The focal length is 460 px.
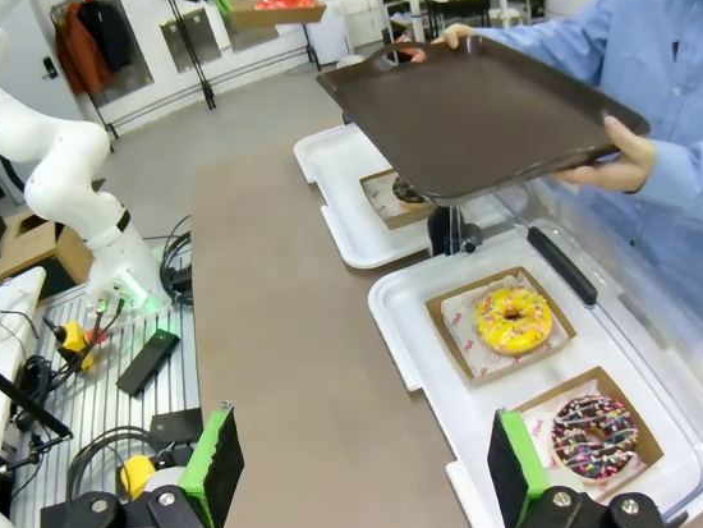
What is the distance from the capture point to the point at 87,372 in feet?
2.824

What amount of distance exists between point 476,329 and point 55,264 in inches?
97.13

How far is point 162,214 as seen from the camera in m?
2.643

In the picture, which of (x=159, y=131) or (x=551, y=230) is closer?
(x=551, y=230)

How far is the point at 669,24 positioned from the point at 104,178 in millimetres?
3767

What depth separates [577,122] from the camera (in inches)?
18.58

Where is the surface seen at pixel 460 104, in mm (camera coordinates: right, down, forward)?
(140, -205, 558)

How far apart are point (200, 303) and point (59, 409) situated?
17.58 inches

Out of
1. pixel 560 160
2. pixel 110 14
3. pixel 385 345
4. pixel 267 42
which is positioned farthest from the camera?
pixel 267 42

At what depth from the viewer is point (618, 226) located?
2.016 feet

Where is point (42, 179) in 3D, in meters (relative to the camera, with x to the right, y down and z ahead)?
(-0.549, -0.158, 0.690)

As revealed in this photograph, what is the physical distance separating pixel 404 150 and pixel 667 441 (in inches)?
17.14

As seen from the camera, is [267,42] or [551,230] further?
[267,42]

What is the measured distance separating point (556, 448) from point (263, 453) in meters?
0.325

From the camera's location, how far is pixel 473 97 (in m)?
0.561

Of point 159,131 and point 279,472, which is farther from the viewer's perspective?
point 159,131

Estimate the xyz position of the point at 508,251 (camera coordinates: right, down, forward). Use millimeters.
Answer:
(218, -19, 621)

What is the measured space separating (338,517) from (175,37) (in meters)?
4.052

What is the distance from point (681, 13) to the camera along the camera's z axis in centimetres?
40.3

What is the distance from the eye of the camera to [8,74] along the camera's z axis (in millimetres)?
2728

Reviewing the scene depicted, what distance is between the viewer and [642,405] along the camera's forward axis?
16.53 inches

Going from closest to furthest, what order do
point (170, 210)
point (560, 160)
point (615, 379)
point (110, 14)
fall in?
point (560, 160) < point (615, 379) < point (170, 210) < point (110, 14)

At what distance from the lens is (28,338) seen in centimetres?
96.5
